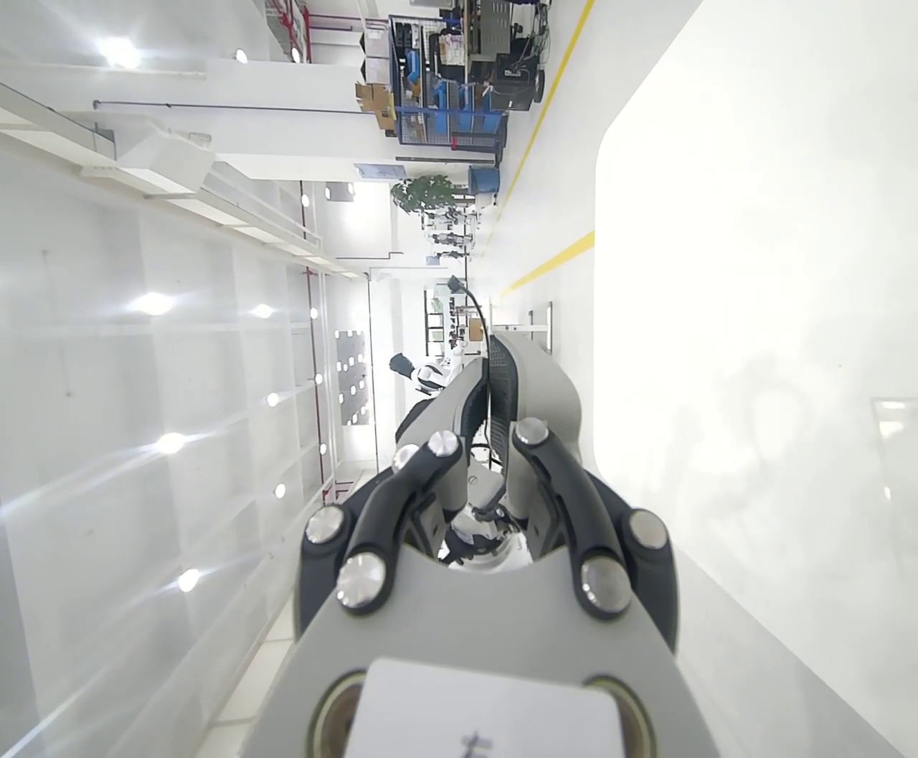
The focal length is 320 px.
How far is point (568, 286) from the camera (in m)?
2.481
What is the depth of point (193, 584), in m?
4.023
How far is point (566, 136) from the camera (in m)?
2.431
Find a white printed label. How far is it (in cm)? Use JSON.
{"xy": [416, 709], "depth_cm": 4.3}
